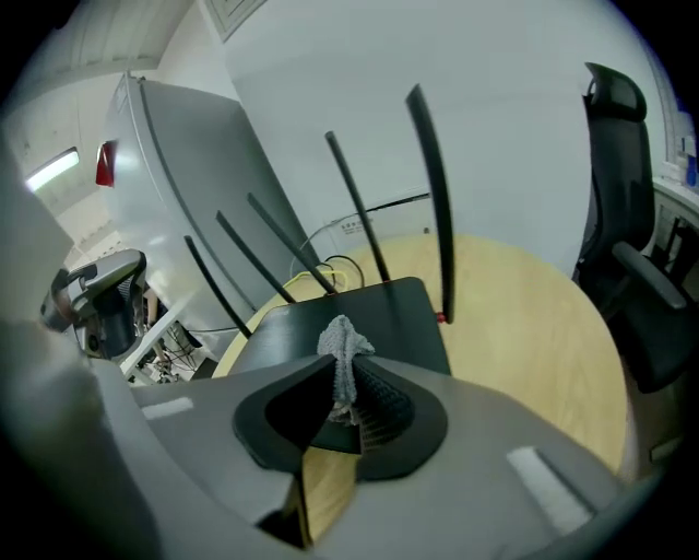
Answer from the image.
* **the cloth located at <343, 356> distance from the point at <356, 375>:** 1.5cm
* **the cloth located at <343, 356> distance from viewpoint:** 10.0cm
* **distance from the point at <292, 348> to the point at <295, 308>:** 6.8cm
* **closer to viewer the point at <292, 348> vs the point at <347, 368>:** the point at <347, 368>
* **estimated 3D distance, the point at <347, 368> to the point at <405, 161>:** 39.2cm
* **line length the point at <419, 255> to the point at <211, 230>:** 47.0cm
